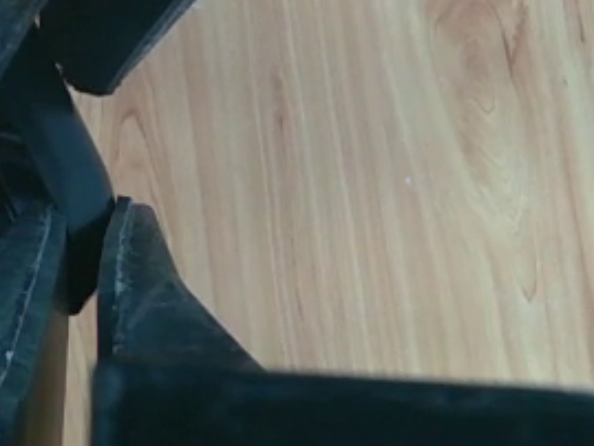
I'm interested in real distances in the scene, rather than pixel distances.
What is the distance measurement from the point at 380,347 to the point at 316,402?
40.8 centimetres

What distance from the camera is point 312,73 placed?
43.1 centimetres

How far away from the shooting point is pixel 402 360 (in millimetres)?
443

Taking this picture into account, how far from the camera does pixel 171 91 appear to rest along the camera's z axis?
0.40 m

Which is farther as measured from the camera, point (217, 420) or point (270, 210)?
point (270, 210)

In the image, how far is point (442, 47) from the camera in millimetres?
460

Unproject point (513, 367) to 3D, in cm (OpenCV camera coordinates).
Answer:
(9.5, 6.4, 46.6)

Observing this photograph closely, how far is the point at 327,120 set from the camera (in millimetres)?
433

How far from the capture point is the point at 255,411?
0.03 meters

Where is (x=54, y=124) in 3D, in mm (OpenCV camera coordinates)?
(-36, -14, 136)

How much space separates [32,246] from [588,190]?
1.342 ft

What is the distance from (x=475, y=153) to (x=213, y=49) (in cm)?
13.5

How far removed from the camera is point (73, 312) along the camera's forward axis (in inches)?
4.09

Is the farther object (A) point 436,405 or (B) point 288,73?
(B) point 288,73

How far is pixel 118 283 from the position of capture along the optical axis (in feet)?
0.34

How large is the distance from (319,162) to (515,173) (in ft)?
0.33

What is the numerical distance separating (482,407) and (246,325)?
0.38 metres

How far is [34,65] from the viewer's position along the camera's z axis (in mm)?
138

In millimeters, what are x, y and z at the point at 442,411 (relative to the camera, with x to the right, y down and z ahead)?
(5, 6, 35)

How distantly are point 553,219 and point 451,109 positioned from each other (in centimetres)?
7.2
